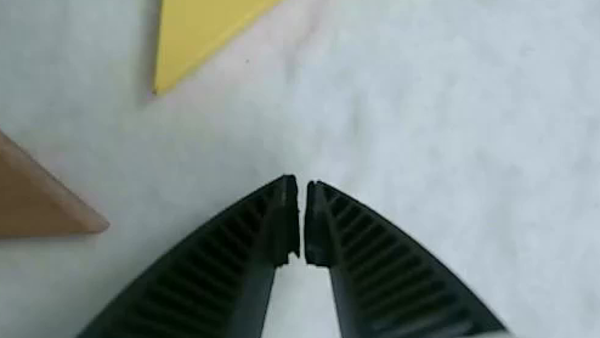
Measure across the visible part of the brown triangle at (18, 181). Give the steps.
Actual size ≈ 1.9 cm
Opposite edges: (17, 145), (20, 237)
Size in pixels = √((20 - 17)² + (237 - 145)²) = 92 px
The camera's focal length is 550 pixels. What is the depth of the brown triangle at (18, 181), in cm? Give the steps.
Depth = focal length · actual size / size in pixels = 550 · 1.9 / 92 = 11.4 cm
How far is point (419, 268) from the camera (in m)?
0.098
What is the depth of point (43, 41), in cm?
12.4
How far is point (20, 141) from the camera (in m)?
0.123
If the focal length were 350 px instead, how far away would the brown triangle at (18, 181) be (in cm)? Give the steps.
Depth = focal length · actual size / size in pixels = 350 · 1.9 / 92 = 7.2 cm
